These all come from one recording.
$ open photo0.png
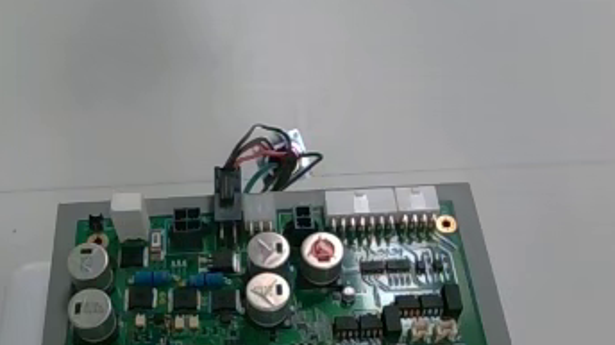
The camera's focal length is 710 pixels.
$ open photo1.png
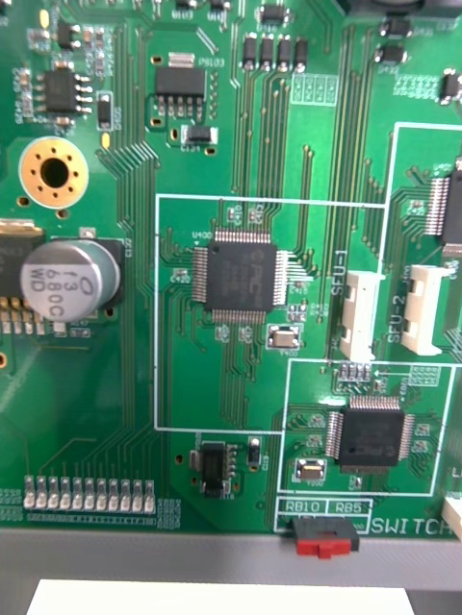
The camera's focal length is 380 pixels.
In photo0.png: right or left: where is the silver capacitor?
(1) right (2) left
(2)
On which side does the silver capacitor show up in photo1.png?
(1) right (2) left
(2)
